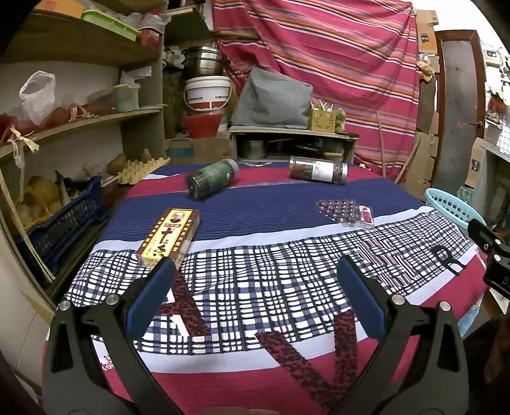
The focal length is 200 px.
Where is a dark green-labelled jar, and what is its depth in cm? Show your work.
Location: (212, 178)
Edge pixels: (207, 165), (217, 190)
Size in pixels = √((217 − 207)² + (190 − 165)²) = 27 px
True size ≈ 5.8 cm
Distance from the camera = focal length × true size / size in pixels = 200 × 5.8 / 27 = 43.0 cm
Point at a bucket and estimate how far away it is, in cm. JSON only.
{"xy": [209, 93], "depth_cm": 104.9}
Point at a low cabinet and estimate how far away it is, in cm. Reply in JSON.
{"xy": [293, 140], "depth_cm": 118.5}
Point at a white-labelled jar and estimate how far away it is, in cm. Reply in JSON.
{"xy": [317, 170], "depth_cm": 46.4}
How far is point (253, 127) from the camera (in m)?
1.12
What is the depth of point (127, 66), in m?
0.66
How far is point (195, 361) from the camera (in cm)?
12.5
